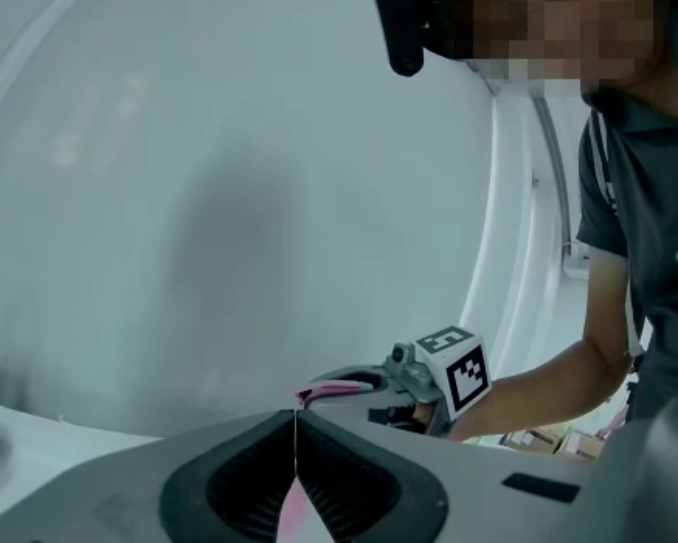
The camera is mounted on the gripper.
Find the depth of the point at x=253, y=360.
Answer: 0.442 m
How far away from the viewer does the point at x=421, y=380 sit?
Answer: 0.244 m
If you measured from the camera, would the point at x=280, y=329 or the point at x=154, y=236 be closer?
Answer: the point at x=154, y=236
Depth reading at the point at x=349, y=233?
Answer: 0.560 m
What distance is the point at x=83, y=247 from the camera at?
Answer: 0.234 m
